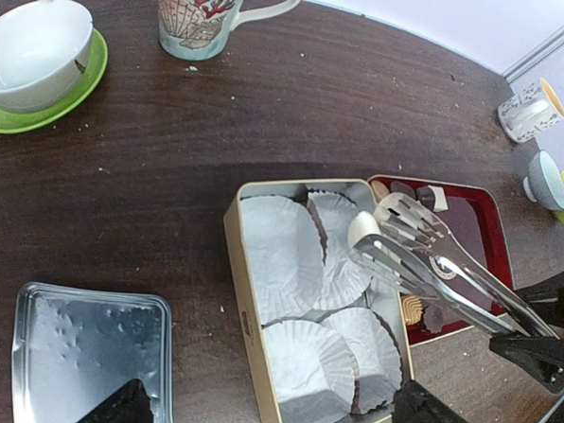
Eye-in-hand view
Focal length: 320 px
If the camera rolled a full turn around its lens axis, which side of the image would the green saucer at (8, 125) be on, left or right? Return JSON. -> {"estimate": "left"}
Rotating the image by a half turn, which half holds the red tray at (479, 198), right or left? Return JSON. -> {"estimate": "left"}
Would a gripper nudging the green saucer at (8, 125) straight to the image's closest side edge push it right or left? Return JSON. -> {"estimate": "left"}
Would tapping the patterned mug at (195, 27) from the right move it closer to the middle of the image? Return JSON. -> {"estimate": "no"}
